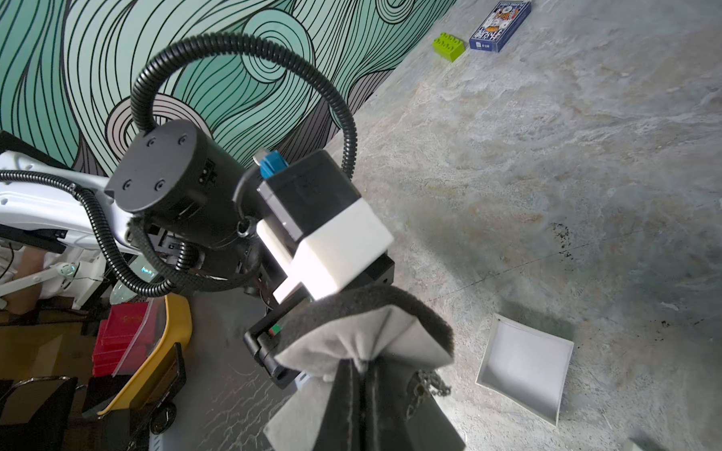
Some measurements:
The depth of the spot at <176, 128> is 16 centimeters.
The depth of the spot at <382, 405> is 7 centimeters.
The depth of the spot at <395, 160> is 50 centimeters.
The depth of the spot at <119, 242> is 22 centimeters.
The depth of the spot at <586, 127> is 36 centimeters.
The depth of the spot at <605, 227> is 31 centimeters.
